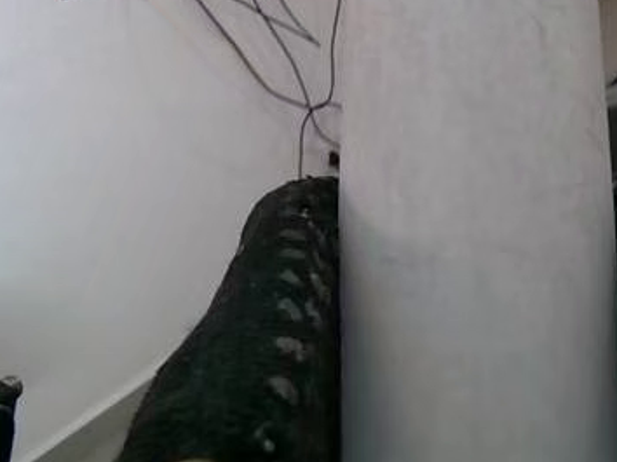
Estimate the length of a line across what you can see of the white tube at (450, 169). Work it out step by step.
Actual size: about 3.1 cm
Endpoints: (342, 169), (609, 169)
Apparent size = 609 - 342 = 267 px
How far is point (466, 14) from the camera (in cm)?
7.8
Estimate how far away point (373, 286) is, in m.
0.076
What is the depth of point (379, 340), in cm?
7.4
